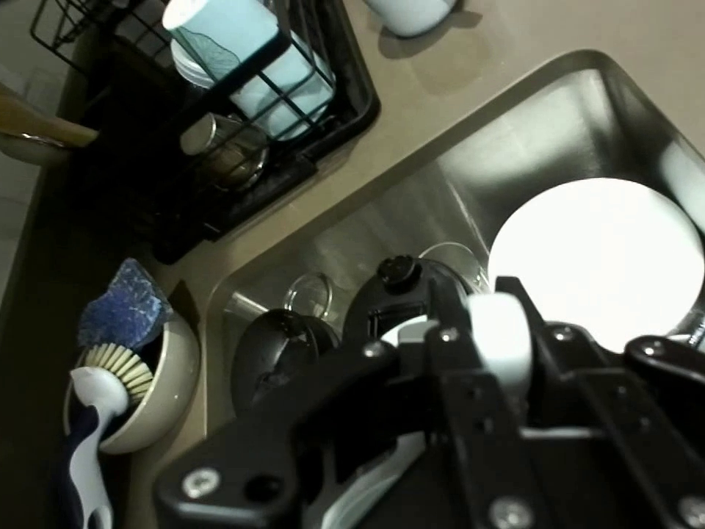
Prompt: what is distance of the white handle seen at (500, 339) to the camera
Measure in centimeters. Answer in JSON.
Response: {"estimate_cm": 13.2}

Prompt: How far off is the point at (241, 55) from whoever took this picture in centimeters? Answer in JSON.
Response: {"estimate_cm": 44.2}

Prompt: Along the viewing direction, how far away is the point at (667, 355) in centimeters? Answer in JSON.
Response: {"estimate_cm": 11.3}

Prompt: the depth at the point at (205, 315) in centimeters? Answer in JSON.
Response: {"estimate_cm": 50.0}

